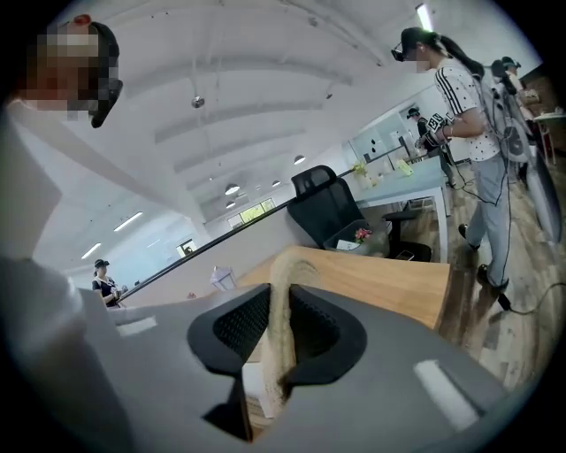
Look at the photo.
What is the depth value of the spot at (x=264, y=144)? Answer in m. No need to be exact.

Maybe 5.30 m.

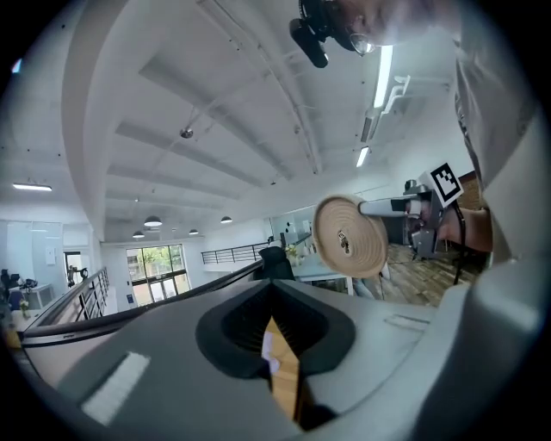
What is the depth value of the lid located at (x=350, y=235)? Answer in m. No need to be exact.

Maybe 0.26 m.

